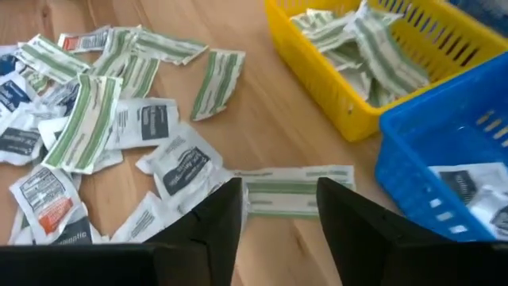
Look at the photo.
(1) To set a sponge in the opposite half of the image from the part of the blue bin located at 445,130, should the robot put it in the right or left half?
Solution: left
(2) Reading the camera's view from left to right, is the gripper reached before the white packet located at 147,115?
Solution: no
